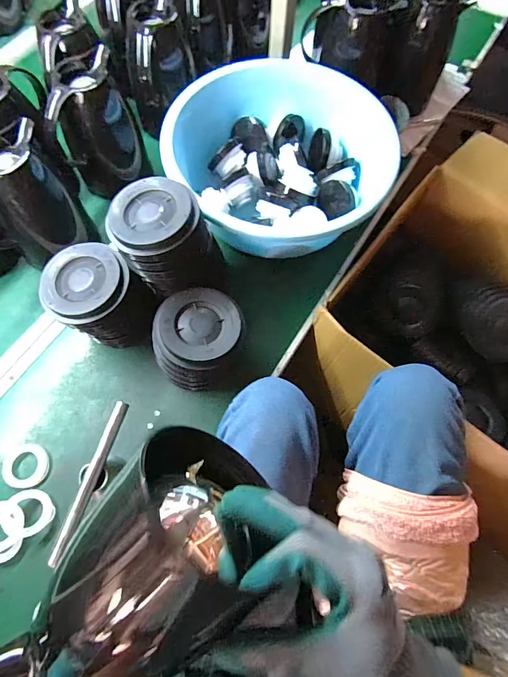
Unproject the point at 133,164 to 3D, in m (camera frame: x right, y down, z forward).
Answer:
(-0.218, -0.314, 0.701)

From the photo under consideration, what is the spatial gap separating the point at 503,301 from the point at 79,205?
740mm

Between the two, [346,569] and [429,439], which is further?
[429,439]

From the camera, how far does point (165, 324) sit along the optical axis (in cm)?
52.5

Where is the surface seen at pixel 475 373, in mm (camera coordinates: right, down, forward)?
(424, 68, 743)

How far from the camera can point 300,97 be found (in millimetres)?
734

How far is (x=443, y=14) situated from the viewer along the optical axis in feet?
2.28

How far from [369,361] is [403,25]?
2.060ft

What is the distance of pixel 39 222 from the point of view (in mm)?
591

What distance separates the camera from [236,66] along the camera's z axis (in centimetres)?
68.7

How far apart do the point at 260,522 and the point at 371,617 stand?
8.3cm

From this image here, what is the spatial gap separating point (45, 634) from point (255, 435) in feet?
0.84

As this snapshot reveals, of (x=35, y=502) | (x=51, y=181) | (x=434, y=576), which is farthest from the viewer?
(x=51, y=181)

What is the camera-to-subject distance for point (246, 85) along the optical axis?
2.332 ft

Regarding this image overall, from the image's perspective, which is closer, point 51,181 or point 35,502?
point 35,502

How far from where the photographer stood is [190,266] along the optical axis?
608 mm

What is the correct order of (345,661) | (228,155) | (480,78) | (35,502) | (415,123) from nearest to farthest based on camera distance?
(345,661), (35,502), (228,155), (415,123), (480,78)

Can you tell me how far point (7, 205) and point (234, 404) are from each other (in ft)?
1.40

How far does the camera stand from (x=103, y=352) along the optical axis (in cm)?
61.5

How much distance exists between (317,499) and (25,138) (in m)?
0.74

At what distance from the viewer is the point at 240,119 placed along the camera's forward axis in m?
0.74

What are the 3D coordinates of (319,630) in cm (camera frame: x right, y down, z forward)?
(3.9, 17.6, 23.3)

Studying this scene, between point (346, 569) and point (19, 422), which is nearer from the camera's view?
point (346, 569)
